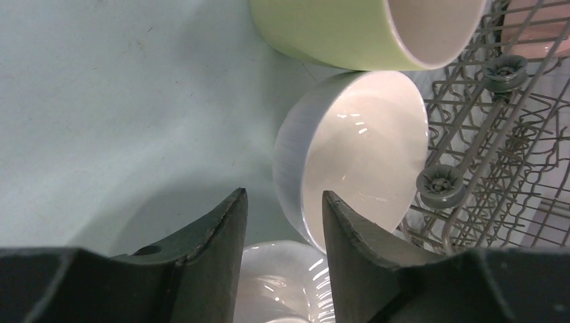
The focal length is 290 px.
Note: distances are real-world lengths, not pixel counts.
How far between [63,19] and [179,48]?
0.05 meters

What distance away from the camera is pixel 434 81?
0.31 meters

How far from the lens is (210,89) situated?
0.553 ft

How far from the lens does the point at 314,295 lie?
22.1 centimetres

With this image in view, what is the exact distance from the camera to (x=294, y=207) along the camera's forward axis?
151mm

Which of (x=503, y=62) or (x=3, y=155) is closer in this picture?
(x=3, y=155)

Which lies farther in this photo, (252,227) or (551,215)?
(551,215)

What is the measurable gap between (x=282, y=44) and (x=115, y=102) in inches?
3.61

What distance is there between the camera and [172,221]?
0.17 metres

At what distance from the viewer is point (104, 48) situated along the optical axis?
0.439ft

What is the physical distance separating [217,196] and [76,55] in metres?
0.10

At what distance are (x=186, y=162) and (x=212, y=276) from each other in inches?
3.96

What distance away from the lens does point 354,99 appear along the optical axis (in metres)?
0.20

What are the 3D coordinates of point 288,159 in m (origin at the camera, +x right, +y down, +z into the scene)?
(0.001, -0.002, 0.148)

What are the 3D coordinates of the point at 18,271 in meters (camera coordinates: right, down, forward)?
(-0.031, 0.013, 0.033)

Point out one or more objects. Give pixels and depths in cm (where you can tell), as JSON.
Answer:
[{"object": "dish rack", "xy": [470, 168]}, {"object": "white bowl", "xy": [356, 155], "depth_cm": 23.4}]

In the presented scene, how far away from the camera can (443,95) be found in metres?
0.33

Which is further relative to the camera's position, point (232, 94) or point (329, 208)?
point (232, 94)
